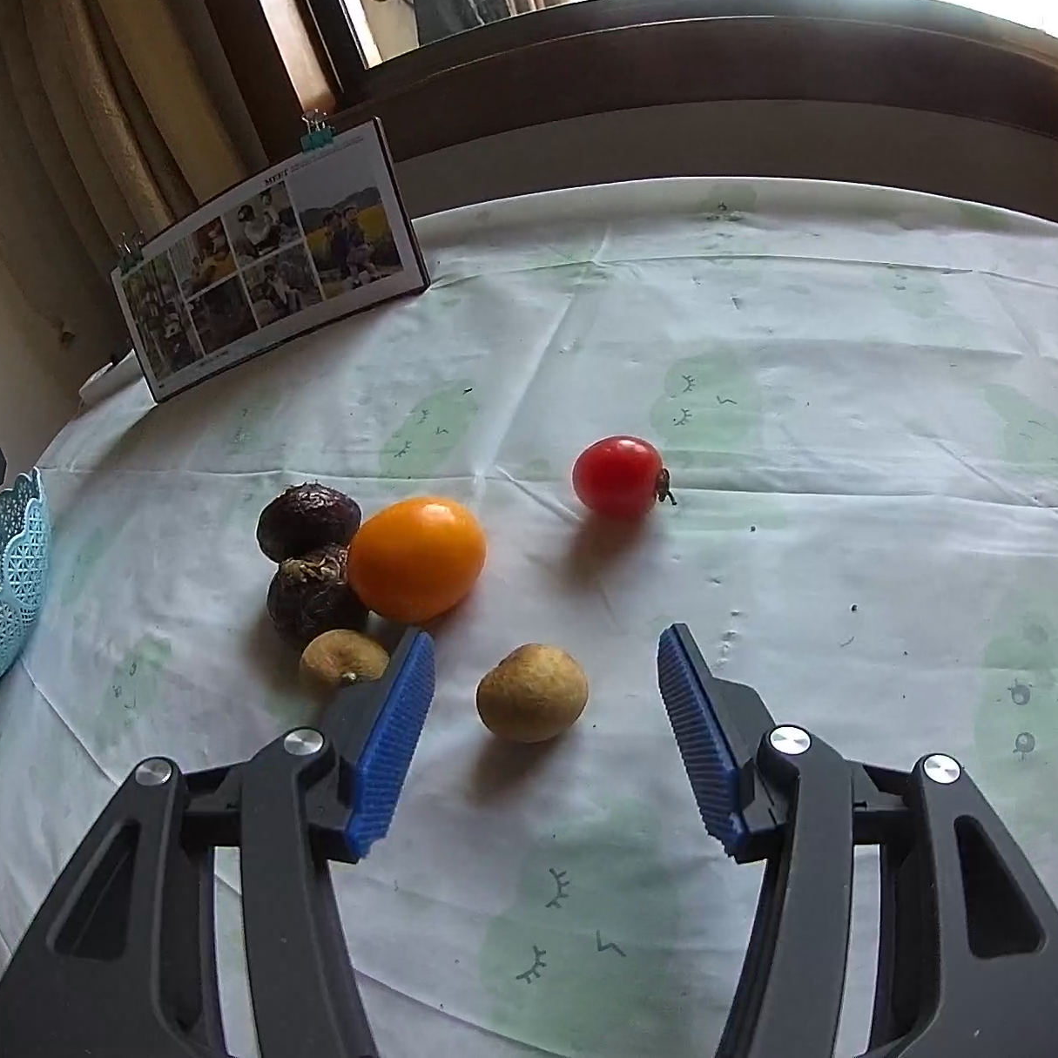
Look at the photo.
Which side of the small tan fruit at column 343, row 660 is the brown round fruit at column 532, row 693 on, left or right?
right
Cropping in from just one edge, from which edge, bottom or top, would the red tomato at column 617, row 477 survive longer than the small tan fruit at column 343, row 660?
bottom
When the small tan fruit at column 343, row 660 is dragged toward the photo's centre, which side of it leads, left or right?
right
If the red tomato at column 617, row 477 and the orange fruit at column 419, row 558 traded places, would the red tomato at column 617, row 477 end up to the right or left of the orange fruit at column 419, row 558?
left
